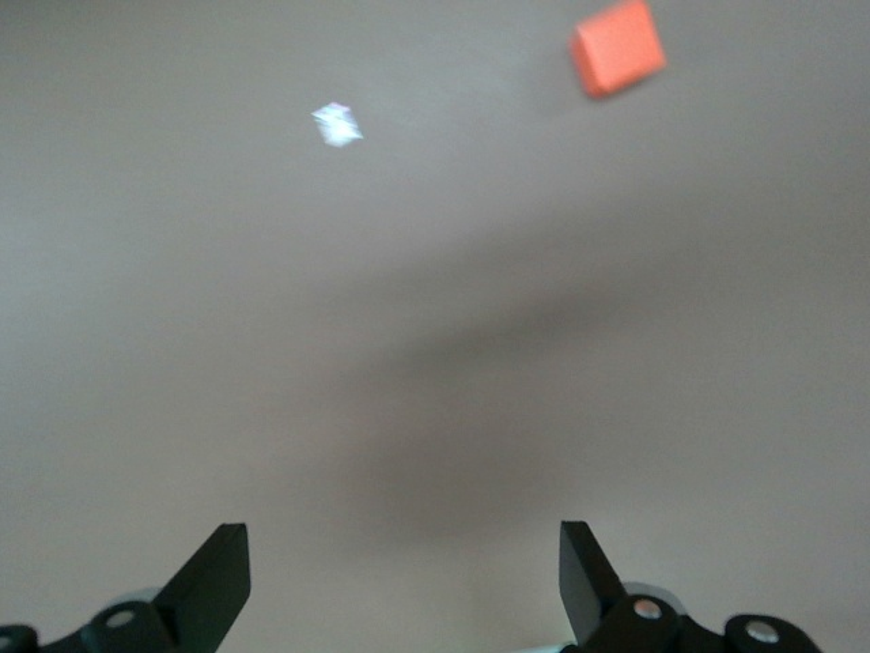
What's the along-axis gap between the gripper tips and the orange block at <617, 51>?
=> 10.3 in along the approach axis.
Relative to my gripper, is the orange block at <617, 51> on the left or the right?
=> Should be right.
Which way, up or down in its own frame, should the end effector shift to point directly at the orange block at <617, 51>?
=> You'd move up.
